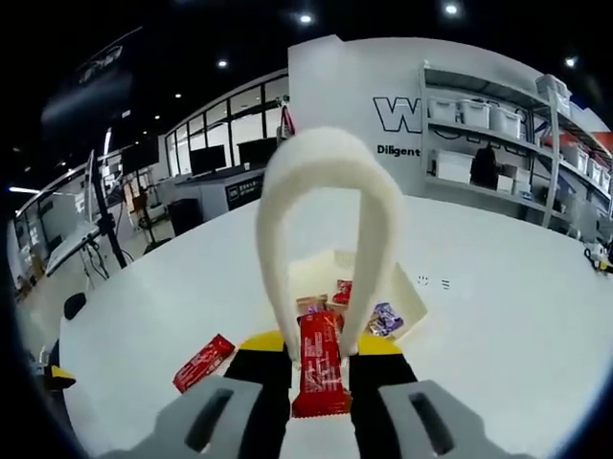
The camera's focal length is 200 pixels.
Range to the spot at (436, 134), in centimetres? 172 cm.
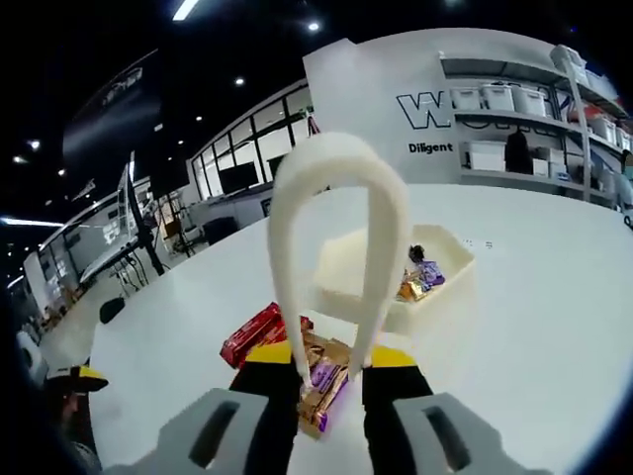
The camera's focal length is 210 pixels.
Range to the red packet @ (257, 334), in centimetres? 19 cm.
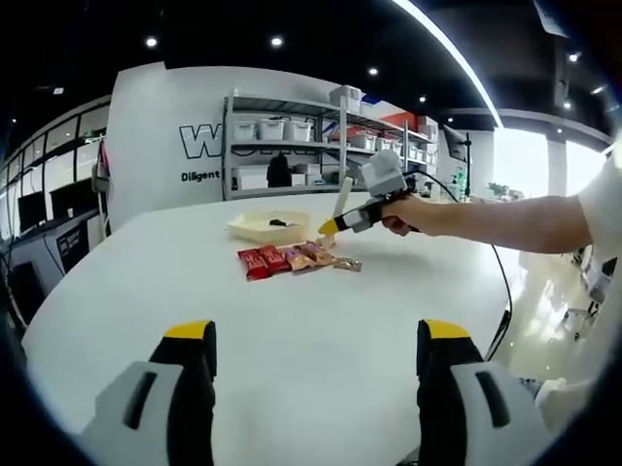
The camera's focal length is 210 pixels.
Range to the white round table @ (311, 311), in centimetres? 24 cm.
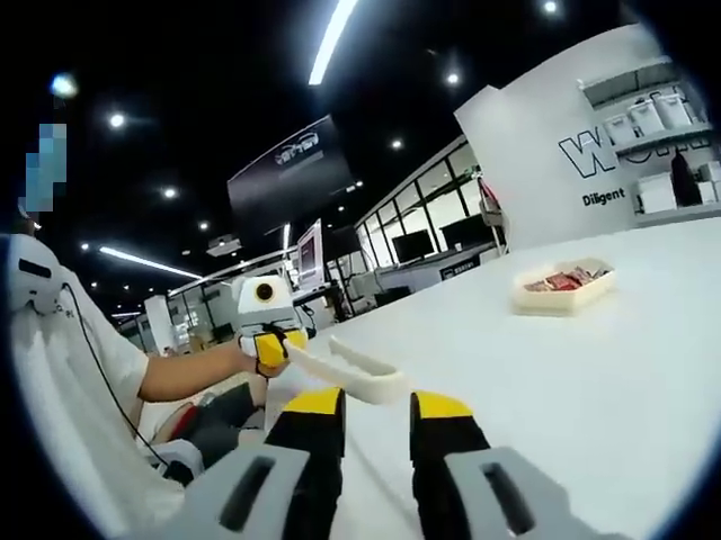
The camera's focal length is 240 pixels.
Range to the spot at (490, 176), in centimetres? 238 cm.
